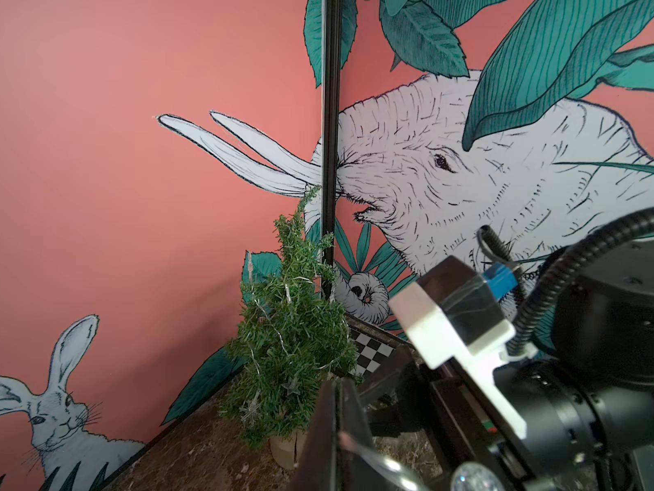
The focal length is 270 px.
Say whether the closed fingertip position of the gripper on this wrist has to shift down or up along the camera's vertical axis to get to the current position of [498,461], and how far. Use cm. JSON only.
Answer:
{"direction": "down", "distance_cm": 5.4}

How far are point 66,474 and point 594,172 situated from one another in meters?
1.015

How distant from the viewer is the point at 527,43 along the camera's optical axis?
0.471m

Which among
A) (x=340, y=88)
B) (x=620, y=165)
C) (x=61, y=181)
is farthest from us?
(x=340, y=88)

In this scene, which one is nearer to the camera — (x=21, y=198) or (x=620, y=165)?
(x=21, y=198)

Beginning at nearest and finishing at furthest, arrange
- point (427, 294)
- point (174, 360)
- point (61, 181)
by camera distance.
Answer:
point (427, 294) < point (61, 181) < point (174, 360)

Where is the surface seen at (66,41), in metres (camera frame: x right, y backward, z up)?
(-0.328, -0.351, 0.241)

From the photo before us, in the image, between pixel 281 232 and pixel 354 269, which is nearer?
pixel 281 232

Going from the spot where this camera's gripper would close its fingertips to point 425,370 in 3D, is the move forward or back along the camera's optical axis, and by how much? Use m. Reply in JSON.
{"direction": "forward", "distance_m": 0.105}

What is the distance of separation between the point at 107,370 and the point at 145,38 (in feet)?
1.645

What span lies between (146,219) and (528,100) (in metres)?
0.716

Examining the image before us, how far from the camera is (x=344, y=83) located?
28.06 inches

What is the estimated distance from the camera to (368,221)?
80.4cm

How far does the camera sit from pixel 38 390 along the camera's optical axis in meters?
0.414

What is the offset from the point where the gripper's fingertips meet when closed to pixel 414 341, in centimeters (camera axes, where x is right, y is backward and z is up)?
(3.8, -3.4, 0.5)

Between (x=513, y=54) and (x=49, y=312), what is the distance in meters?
0.850

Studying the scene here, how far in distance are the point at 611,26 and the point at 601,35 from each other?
0.51 inches

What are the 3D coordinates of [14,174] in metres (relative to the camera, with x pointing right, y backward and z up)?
(-0.378, -0.345, 0.081)

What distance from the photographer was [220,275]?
2.059ft

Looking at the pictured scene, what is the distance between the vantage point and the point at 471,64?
531mm

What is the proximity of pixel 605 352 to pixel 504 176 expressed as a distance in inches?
20.07

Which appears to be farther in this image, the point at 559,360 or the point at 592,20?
the point at 592,20

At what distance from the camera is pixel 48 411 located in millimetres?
431

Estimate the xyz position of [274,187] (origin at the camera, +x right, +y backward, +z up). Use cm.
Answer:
(-13.0, -69.3, 13.7)

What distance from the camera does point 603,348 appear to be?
0.142m

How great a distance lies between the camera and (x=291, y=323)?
39.2cm

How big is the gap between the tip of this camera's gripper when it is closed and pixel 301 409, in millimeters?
332
